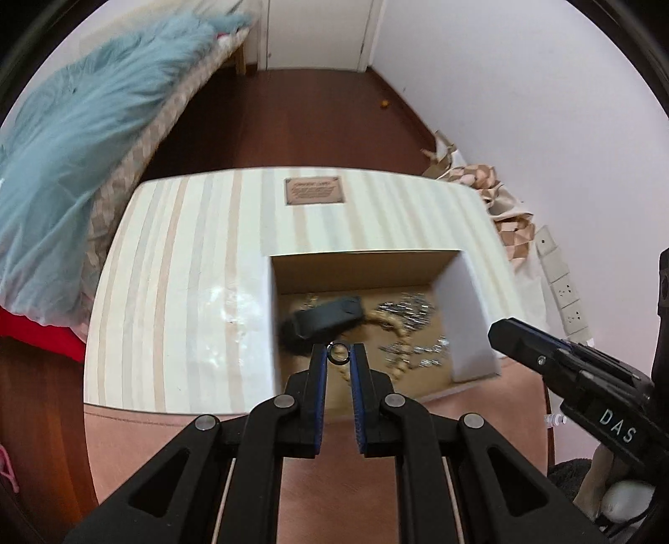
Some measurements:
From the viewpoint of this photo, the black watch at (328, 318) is 19.2 cm away.
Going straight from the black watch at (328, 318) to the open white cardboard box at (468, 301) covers 13.0 cm.
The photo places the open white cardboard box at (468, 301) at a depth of 21.4 cm.
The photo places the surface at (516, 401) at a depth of 23.0 cm.
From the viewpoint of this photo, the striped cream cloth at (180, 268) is 24.7 cm away.
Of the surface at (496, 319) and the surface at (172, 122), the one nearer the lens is the surface at (496, 319).
